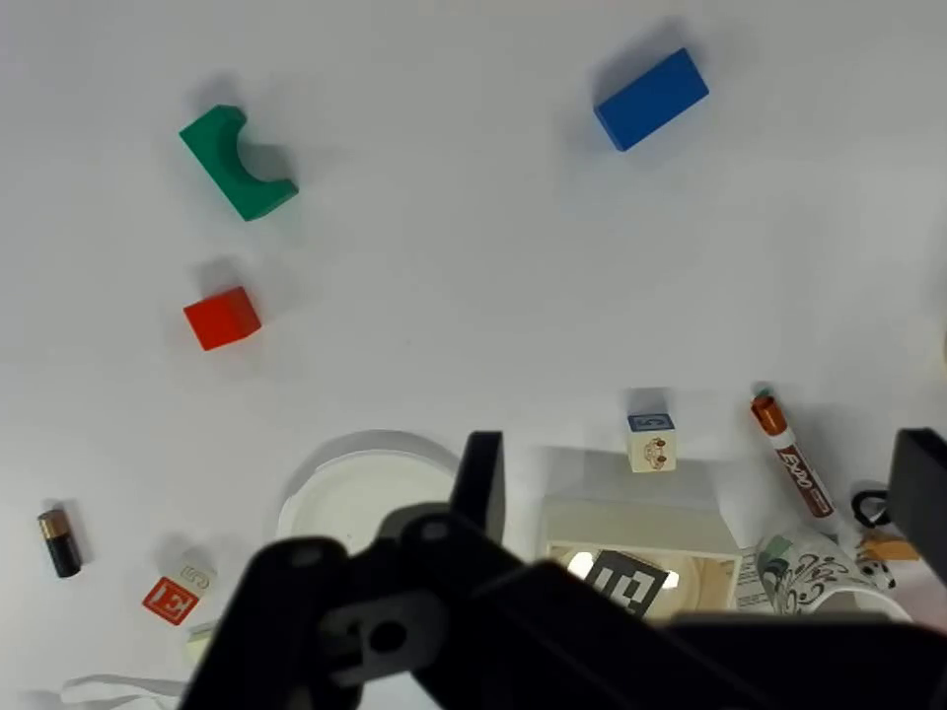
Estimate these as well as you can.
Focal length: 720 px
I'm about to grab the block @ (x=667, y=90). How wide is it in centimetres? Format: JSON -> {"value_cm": 3.0}
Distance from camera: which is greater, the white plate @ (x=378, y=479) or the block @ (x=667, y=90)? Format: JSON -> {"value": "white plate"}
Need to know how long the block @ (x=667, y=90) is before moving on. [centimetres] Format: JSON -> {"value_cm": 6.2}
